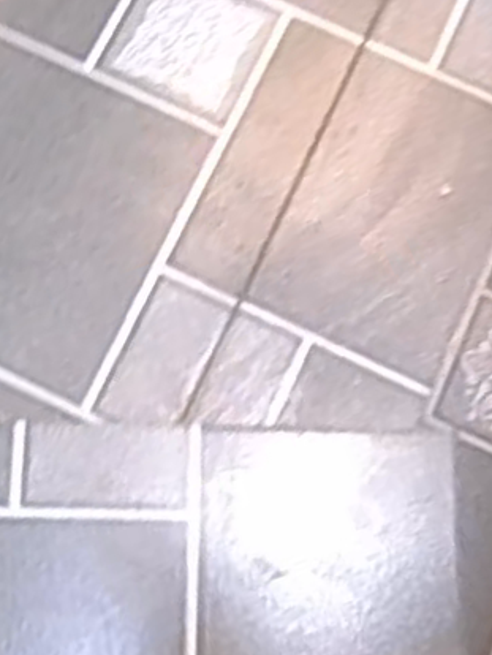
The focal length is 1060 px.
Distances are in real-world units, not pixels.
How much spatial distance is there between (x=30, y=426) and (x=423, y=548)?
0.770ft

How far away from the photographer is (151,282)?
2.146 feet

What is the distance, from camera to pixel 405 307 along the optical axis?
0.658 m

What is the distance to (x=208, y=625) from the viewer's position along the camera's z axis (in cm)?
59.5

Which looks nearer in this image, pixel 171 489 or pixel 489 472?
pixel 171 489

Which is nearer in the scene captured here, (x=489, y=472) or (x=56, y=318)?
(x=56, y=318)

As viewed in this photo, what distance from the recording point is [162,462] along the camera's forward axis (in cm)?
61.7

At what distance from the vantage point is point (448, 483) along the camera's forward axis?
0.620 metres

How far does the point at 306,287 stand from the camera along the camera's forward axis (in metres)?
0.656

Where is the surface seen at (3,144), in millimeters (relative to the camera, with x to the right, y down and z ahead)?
(-153, -116, 664)

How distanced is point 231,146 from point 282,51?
7.6 cm

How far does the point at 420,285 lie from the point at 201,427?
0.540ft

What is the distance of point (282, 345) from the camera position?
0.648m

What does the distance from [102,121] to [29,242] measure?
0.304 ft

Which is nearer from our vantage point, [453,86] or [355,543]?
[355,543]

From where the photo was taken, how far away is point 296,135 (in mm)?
680

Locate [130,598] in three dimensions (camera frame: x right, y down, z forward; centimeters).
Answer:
(-6.4, 14.9, 59.2)

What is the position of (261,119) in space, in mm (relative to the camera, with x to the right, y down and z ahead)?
(10, -135, 680)

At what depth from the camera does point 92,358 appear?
63.7cm

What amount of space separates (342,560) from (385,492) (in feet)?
0.149

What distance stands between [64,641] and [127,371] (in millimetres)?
156
